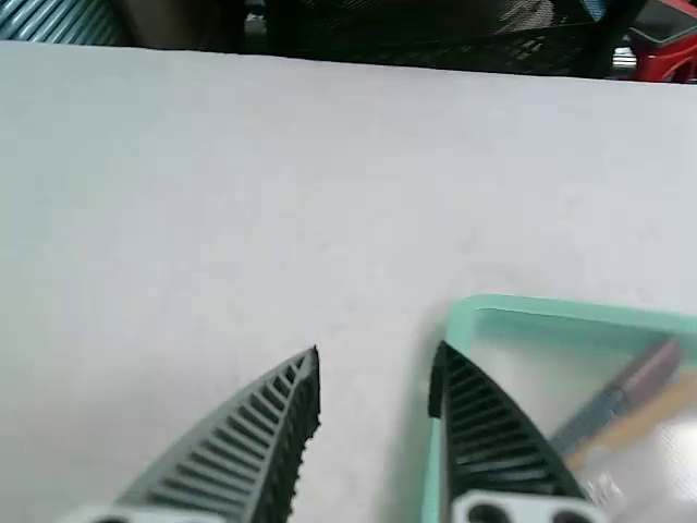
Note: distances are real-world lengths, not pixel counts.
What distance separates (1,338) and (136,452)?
0.329 feet

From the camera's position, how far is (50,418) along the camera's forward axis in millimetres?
230

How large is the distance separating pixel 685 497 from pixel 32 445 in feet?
0.933

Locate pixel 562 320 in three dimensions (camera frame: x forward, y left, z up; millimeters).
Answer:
(253, -110, -30)

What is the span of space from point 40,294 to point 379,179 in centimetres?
21.1

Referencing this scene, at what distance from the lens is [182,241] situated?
293 mm

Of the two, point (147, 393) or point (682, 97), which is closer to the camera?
point (147, 393)

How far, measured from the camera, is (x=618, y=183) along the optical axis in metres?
0.329

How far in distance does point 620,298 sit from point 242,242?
0.217 m

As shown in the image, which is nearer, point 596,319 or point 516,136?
point 596,319

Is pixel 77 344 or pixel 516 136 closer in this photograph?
pixel 77 344

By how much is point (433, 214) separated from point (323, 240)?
7.2 centimetres

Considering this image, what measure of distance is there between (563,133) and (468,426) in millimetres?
320

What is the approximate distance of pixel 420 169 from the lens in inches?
13.14

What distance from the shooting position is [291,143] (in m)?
0.347

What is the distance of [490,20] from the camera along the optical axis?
1.902 ft

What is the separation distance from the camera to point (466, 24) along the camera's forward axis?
583 millimetres

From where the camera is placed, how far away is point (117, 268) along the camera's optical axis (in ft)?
0.923

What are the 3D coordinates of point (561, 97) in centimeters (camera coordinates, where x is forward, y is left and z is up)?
(38.6, -16.6, 12.9)

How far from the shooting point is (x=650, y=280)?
0.918 feet

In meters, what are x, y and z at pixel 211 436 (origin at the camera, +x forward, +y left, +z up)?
(0.094, 0.026, -0.033)
